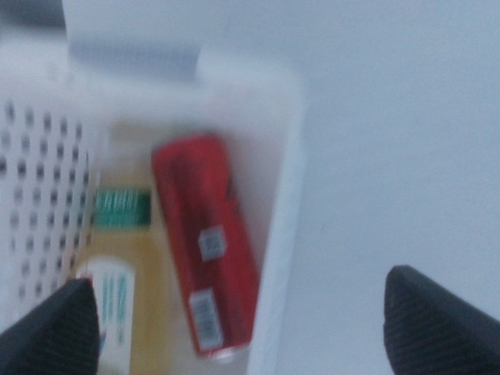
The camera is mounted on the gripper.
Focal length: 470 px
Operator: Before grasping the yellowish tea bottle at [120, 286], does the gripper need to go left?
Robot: Yes.
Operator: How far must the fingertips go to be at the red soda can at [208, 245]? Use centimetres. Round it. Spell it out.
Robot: Twenty-one centimetres.
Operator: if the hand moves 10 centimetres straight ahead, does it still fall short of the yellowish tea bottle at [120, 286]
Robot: Yes.
